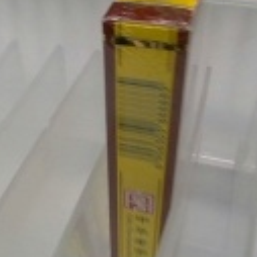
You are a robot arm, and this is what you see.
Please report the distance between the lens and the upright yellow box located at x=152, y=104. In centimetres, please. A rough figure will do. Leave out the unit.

13

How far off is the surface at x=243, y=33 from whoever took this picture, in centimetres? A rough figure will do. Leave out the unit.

20

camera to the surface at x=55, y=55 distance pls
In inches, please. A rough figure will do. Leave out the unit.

9

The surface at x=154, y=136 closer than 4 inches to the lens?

no

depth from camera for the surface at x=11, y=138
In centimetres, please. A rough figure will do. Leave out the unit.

19

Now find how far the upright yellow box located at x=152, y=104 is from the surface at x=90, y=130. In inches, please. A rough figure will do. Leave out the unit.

3

